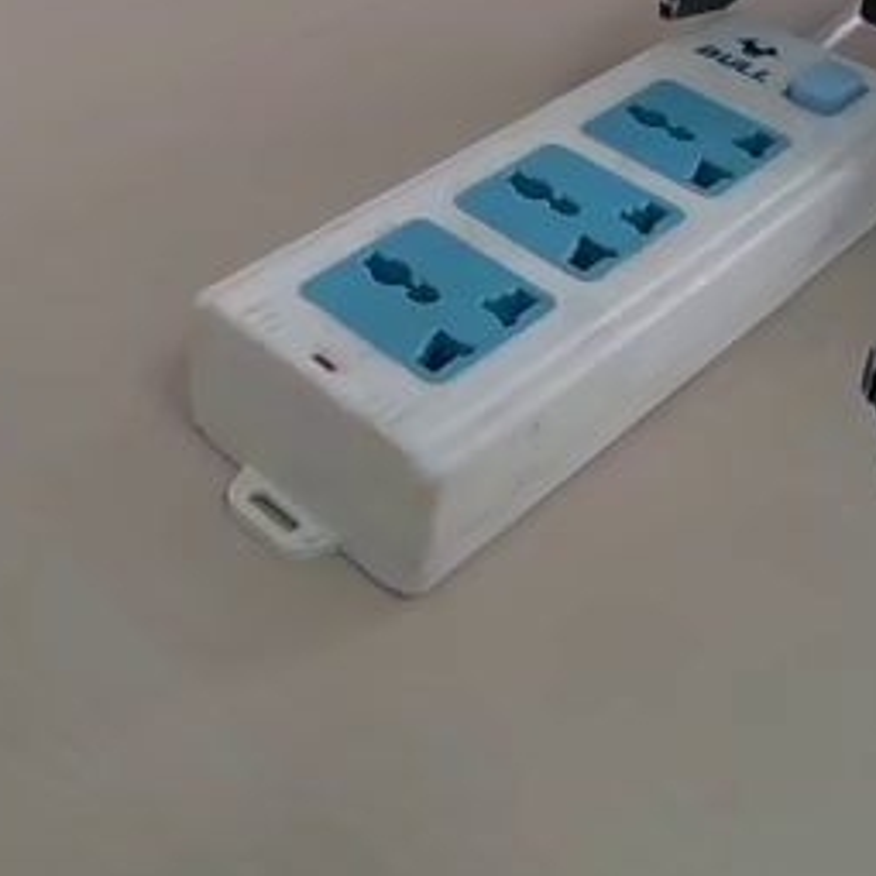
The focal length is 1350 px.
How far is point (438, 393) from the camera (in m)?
0.222
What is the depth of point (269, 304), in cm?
23.8
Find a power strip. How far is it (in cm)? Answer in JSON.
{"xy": [434, 355], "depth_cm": 23.7}
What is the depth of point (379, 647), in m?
0.225
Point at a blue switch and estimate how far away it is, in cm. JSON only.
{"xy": [822, 87], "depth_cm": 30.7}
